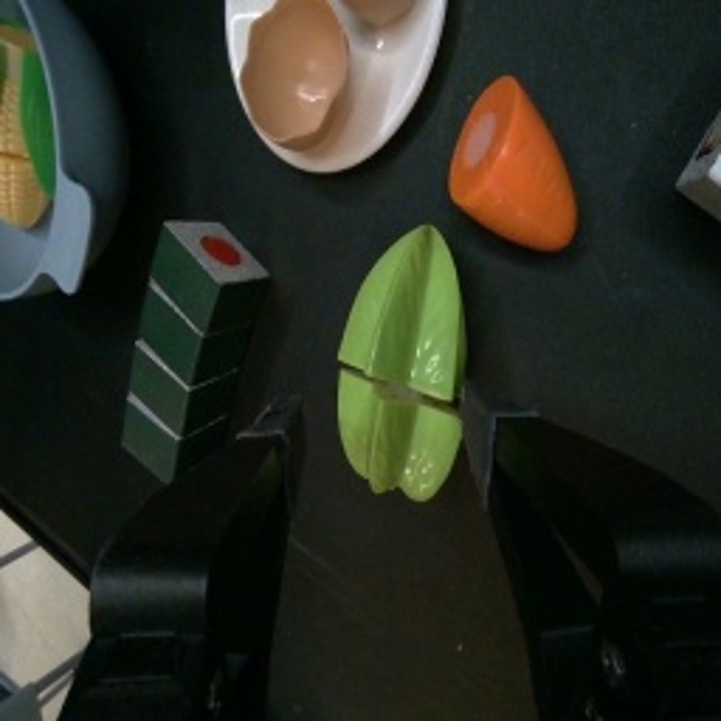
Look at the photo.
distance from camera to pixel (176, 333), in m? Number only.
0.222
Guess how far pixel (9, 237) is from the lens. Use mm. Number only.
292
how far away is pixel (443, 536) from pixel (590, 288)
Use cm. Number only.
11.4
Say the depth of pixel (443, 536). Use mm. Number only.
227
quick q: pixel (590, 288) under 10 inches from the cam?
Yep
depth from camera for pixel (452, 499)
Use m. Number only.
0.222
